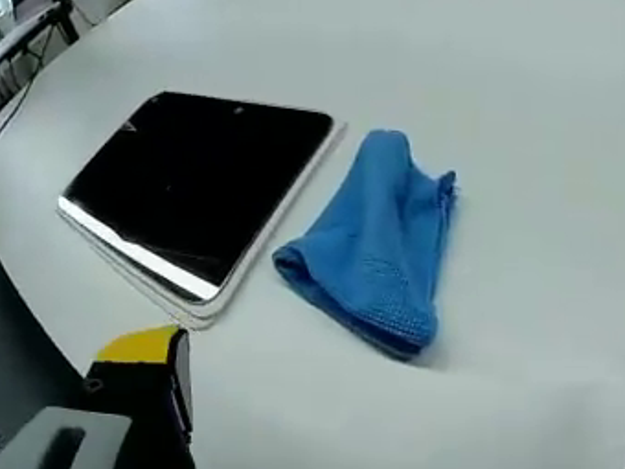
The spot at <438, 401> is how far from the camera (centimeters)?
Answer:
14.3
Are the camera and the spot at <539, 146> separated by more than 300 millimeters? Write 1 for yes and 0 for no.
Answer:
0
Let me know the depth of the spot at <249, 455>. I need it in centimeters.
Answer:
15.0
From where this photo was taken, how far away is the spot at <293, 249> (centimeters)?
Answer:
18.2
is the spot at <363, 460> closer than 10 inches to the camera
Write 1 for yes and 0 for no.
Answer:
1
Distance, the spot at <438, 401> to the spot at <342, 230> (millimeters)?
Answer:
90
